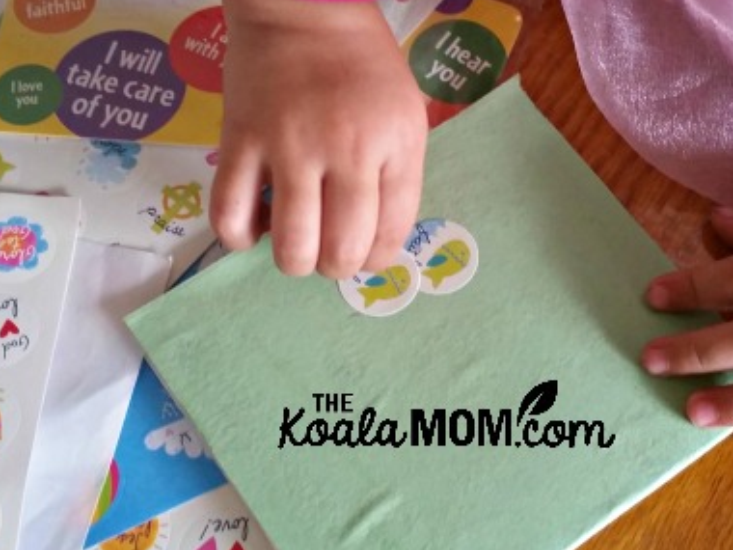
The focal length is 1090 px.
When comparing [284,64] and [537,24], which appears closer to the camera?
[284,64]

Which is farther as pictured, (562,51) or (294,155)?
(562,51)

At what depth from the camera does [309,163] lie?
41cm

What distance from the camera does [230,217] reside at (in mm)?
423

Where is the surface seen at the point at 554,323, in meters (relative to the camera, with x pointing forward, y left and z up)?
(0.43, -0.07, -0.02)

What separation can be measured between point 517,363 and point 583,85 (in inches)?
5.7

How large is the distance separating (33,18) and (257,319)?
0.61ft

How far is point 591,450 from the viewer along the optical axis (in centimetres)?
41

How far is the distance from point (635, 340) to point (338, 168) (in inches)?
5.3

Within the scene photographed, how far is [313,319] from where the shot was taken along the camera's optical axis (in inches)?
17.0

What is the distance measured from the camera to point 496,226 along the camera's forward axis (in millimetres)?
448

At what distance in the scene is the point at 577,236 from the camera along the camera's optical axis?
17.6 inches

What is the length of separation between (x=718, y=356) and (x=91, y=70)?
296 millimetres

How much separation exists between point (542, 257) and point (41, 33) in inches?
9.8

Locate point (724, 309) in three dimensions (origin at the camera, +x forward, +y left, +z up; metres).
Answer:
(0.44, -0.15, -0.01)

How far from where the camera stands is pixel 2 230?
459mm

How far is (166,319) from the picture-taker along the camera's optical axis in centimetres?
43

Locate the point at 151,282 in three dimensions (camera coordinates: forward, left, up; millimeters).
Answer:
(450, 88, -3)

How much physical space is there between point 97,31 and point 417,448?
24 centimetres

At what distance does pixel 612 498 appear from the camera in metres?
0.40

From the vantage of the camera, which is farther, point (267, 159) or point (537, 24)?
point (537, 24)
